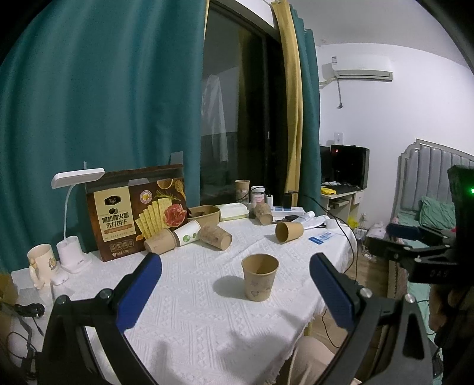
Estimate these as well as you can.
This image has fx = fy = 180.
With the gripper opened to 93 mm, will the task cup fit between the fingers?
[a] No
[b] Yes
b
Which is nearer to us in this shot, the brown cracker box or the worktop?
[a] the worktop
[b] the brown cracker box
a
